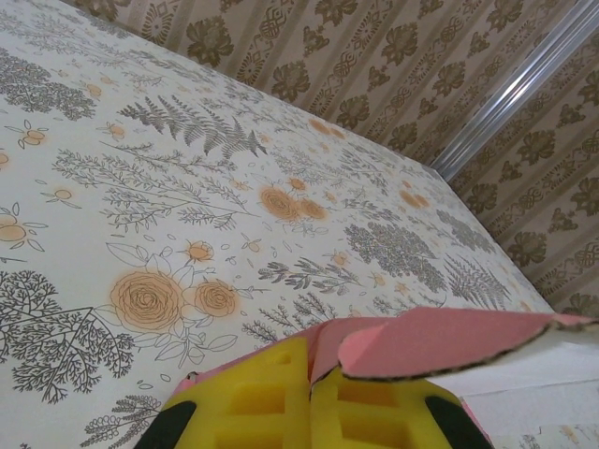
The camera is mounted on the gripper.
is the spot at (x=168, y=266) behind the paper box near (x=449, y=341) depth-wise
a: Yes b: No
a

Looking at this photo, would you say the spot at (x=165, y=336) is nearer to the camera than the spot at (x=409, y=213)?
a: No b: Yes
b

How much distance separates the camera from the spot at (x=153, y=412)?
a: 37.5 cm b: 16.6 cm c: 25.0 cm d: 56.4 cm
b

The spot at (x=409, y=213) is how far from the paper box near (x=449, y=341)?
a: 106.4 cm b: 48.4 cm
b

